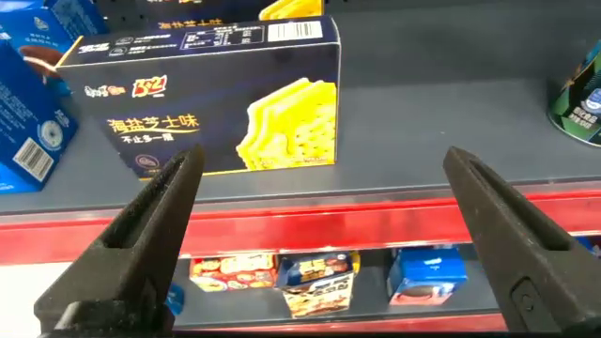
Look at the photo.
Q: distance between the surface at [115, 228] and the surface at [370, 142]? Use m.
0.21 m
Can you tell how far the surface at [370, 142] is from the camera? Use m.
0.26 m
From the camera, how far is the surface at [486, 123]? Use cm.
27 cm
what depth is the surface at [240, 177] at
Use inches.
9 in
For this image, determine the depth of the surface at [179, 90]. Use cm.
18 cm
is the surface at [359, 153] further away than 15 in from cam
No
